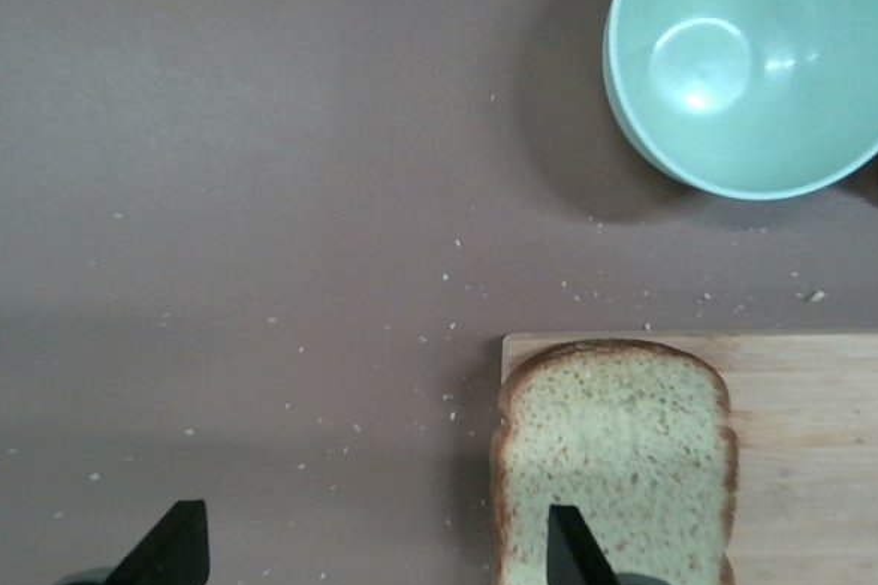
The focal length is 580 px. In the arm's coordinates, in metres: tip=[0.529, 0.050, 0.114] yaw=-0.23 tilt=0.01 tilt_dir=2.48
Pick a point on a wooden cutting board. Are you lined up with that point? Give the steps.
Wooden cutting board: pixel (811, 551)
Going straight down, the gripper lands at: (398, 402)
Error right in the picture ≈ 0.201 m
Error up in the picture ≈ -0.074 m
Picture right, in the arm's axes = (cos(yaw), sin(yaw)) = (cos(-0.23), sin(-0.23)) = (0.974, -0.228)
Picture up, in the arm's axes = (-sin(yaw), cos(yaw)) = (0.228, 0.974)
Move = error right * picture right + error up * picture up = 0.201 * (0.974, -0.228) + (-0.074) * (0.228, 0.974) = (0.179, -0.118) m
Goal = tip + move = (0.529, 0.050) + (0.179, -0.118) = (0.708, -0.068) m
Distance to move = sqrt(0.179^2 + (-0.118)^2) = 0.214 m
Lined up (within 0.02 m)? 0.214 >= 0.02, so no
